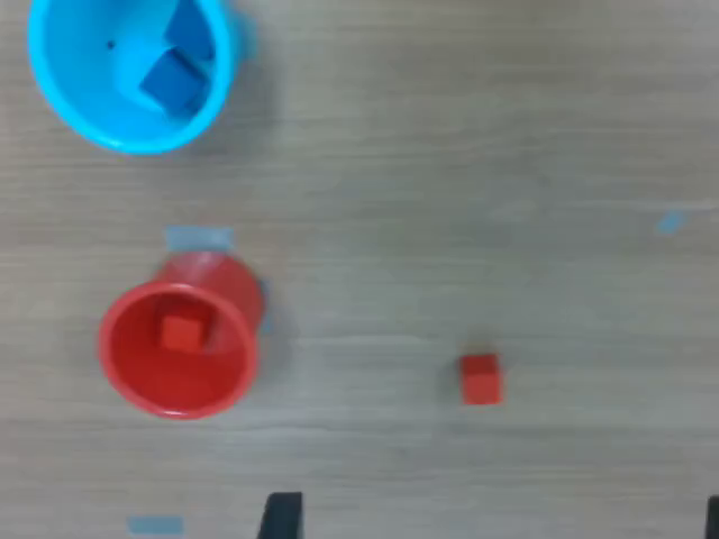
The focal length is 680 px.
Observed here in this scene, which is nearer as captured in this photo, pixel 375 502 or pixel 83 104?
pixel 83 104

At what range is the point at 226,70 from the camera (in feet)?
1.11

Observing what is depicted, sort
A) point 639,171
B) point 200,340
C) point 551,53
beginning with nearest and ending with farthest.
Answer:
point 551,53
point 639,171
point 200,340

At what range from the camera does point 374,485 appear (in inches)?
21.50

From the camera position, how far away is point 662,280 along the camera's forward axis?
46.1cm

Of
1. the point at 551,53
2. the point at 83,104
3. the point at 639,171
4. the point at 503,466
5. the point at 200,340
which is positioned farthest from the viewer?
the point at 503,466

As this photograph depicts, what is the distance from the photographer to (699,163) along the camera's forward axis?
0.43m

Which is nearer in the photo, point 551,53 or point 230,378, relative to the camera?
point 551,53

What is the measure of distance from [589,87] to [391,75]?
11.7 centimetres

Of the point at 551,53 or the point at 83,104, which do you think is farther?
the point at 551,53

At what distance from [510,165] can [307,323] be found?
0.576 feet

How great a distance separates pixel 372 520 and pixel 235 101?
349mm

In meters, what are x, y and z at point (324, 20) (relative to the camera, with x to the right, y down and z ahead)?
(-0.020, -0.144, 0.397)

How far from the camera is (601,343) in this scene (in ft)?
1.58

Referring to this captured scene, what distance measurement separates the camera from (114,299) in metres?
0.48

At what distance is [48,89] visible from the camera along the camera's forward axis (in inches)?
13.72

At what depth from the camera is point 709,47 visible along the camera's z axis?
1.305ft

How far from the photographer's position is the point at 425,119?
42.0 centimetres

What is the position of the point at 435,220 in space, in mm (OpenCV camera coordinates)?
(50, -33, 447)

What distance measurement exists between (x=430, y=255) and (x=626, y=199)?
5.02 inches

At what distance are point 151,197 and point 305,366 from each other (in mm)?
160

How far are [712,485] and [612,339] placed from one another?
161mm

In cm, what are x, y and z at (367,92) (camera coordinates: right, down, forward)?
(0.6, -10.8, 41.4)
